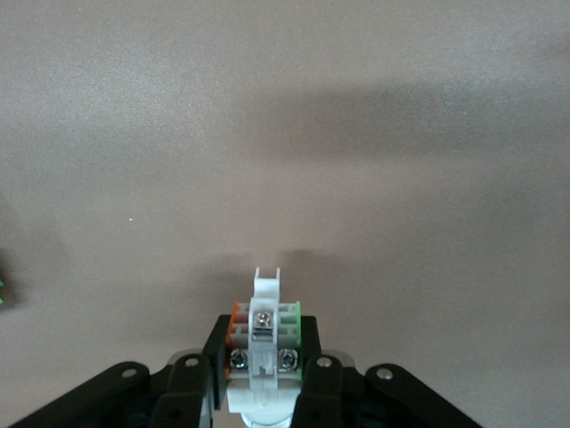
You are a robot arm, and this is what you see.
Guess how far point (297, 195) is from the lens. About 17.1 centimeters.
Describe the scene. A black two-fingered gripper holds a small white plastic part with metal screws and orange and green sides. Below it is a plain greyish surface with soft shadows. A sliver of something with green on it shows at the left edge.
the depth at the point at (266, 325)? About 13.2 centimeters from the camera.
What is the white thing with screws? An electrical terminal block, by the look of it
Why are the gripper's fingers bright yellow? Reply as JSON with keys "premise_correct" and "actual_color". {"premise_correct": false, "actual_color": "black"}
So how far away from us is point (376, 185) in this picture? Approximately 17.0 centimeters.
